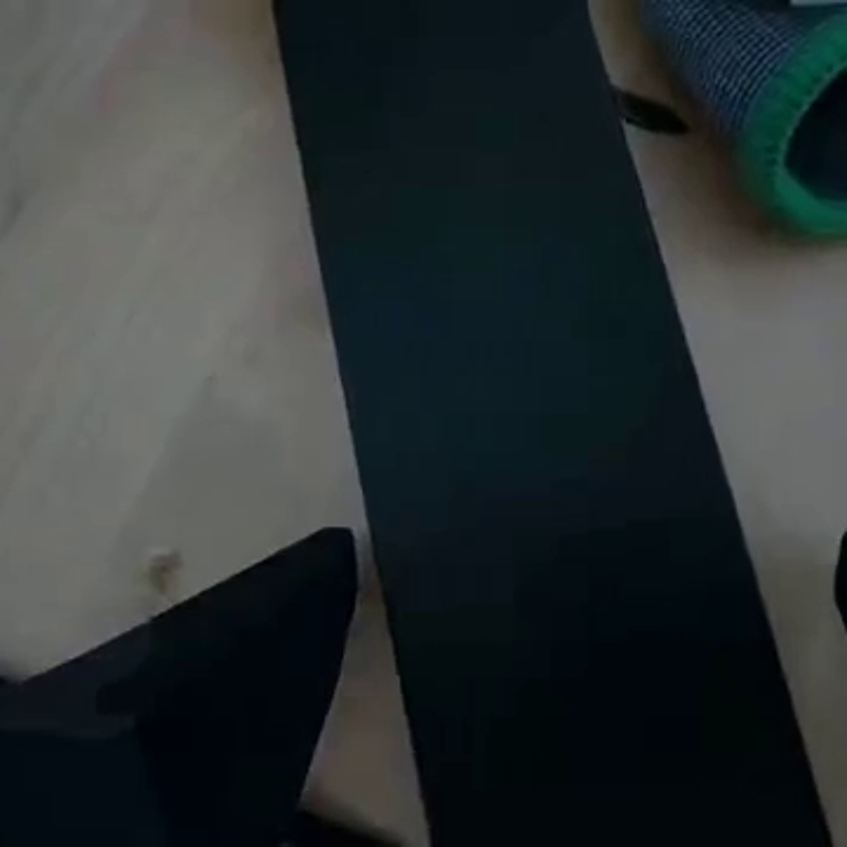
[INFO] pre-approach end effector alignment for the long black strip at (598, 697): 0.1 centimetres right and 1.7 centimetres down
